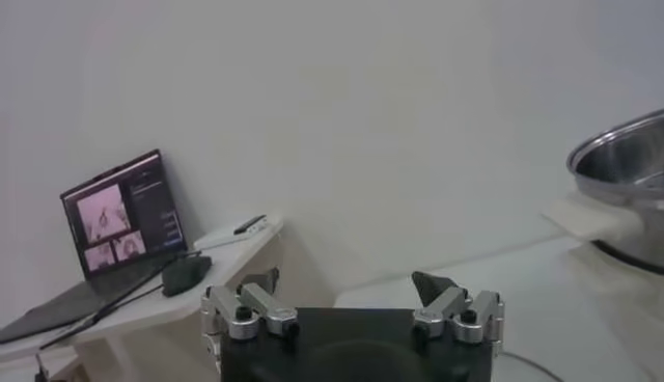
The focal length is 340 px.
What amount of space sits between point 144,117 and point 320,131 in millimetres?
440

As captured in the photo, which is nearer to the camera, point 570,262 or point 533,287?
point 570,262

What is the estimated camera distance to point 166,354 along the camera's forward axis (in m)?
0.969

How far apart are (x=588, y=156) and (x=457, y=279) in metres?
0.329

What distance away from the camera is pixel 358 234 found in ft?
2.435

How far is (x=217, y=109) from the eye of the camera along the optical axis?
759 millimetres

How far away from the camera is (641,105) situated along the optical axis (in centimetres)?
56.0

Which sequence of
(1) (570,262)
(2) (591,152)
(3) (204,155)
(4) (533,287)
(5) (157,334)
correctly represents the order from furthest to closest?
(5) (157,334), (3) (204,155), (4) (533,287), (2) (591,152), (1) (570,262)

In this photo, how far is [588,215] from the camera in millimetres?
300

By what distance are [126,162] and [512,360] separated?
91.3 centimetres

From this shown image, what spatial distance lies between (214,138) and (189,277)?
35.9 cm

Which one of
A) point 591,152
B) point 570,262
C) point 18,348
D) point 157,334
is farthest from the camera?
point 157,334

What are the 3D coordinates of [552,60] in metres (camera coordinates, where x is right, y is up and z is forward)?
(0.375, 0.225, 0.579)

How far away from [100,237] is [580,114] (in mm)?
1129

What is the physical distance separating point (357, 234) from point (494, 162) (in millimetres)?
308

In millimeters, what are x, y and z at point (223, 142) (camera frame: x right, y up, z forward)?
(-250, 113, 775)

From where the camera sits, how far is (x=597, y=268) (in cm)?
32.6

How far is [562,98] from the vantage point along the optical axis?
589 mm

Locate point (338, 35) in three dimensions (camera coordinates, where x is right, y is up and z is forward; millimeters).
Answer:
(10, 302, 657)

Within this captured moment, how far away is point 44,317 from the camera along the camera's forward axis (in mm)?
694

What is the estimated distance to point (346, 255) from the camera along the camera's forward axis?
761 mm

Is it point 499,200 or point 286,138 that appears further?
point 286,138

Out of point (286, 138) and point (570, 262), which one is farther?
point (286, 138)
